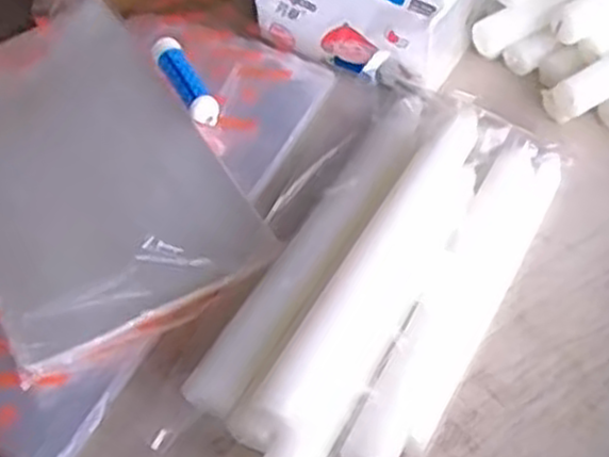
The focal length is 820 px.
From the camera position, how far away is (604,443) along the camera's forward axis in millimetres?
369

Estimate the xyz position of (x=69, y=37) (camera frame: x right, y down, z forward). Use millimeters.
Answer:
(-141, -116, 525)

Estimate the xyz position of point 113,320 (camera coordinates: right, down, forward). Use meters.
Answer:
(-0.090, 0.044, 0.403)

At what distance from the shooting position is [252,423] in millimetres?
336

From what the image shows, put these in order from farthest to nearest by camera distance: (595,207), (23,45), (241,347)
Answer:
(23,45), (595,207), (241,347)

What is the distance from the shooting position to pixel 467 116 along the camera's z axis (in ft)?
1.39

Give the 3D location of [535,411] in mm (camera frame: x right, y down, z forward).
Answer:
(110, 88, 380)

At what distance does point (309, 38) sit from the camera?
1.700ft

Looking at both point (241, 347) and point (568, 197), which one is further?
point (568, 197)

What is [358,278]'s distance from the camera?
1.187 feet

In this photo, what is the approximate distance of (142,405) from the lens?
0.39 meters

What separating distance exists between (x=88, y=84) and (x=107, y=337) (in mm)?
158

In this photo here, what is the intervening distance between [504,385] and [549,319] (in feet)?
0.16

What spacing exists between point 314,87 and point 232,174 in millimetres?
82

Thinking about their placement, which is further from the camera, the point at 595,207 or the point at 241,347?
the point at 595,207

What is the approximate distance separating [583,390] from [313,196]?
0.545ft

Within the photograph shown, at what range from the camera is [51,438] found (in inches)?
14.73

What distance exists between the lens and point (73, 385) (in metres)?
0.39

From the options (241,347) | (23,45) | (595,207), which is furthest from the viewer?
(23,45)

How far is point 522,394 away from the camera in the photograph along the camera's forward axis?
0.39 metres

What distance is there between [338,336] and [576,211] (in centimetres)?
18.1

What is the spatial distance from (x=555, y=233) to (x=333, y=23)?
18.5 cm
